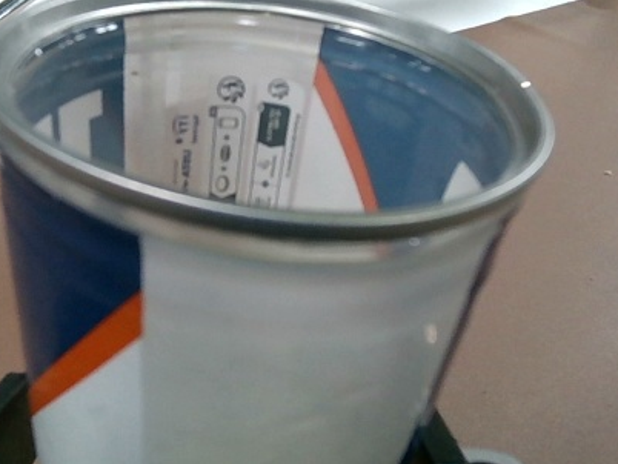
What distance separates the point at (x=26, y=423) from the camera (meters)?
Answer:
about 0.141 m
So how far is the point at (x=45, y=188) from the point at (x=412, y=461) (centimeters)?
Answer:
about 9.6 cm
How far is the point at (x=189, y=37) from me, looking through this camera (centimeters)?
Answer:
about 13.3 cm
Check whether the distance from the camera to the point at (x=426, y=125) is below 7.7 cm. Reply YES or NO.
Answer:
NO
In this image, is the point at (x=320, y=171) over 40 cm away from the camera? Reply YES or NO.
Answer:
NO
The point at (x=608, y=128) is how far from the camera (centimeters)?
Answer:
about 58.5 cm
